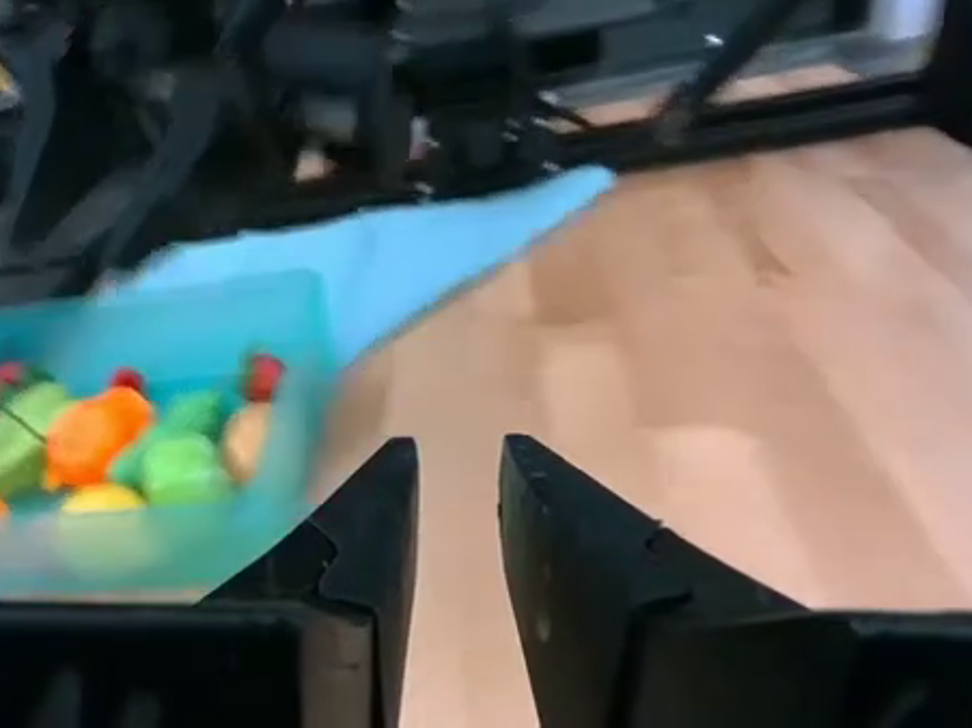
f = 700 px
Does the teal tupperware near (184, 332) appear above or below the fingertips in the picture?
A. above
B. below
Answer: A
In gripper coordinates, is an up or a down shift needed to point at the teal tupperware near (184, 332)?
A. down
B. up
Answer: A
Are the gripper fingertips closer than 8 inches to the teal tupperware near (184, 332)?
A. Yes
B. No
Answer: B
